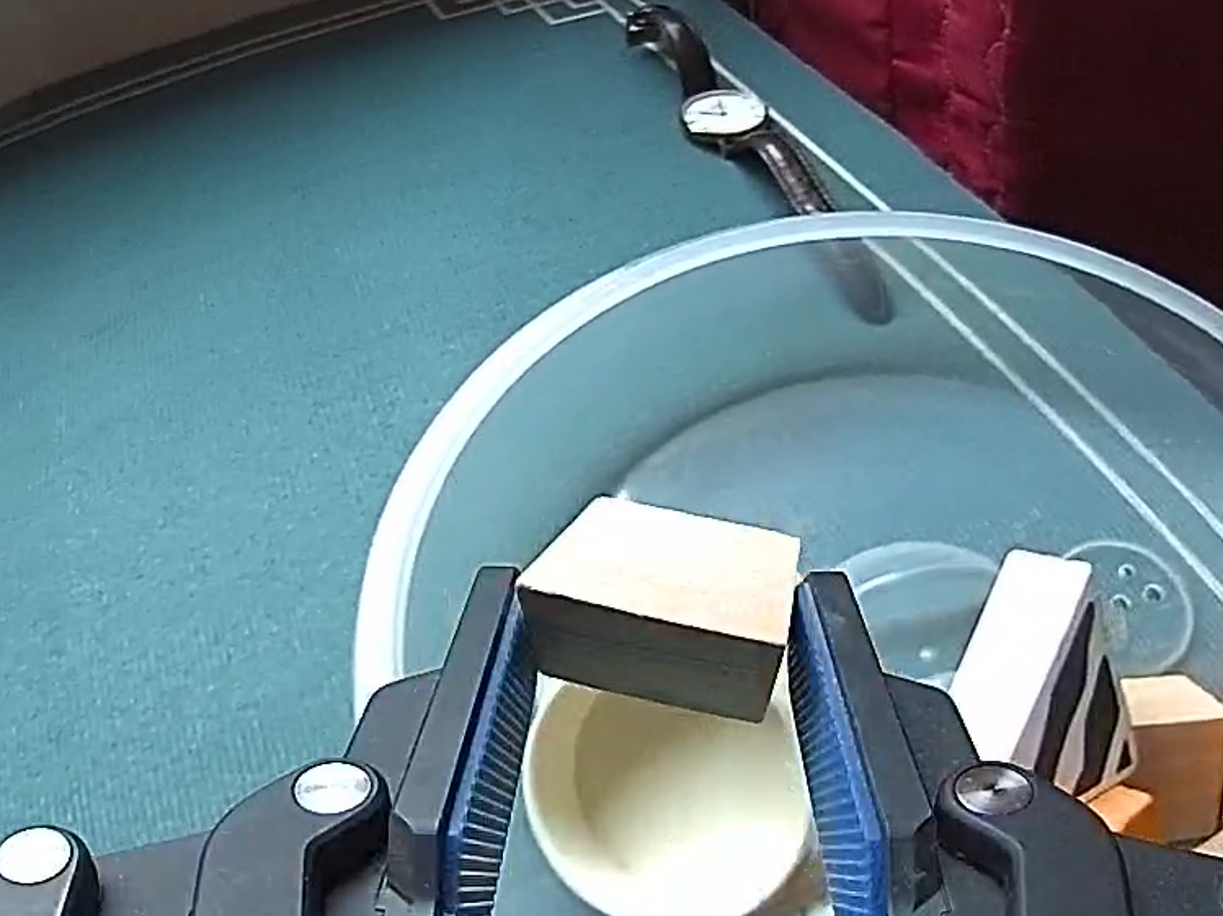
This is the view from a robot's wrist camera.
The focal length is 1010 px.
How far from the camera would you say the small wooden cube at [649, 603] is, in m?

0.108 m

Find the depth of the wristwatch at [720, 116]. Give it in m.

0.350 m

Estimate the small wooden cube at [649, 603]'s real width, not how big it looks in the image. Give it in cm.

3.0 cm

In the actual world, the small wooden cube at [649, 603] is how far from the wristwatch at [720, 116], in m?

0.265 m

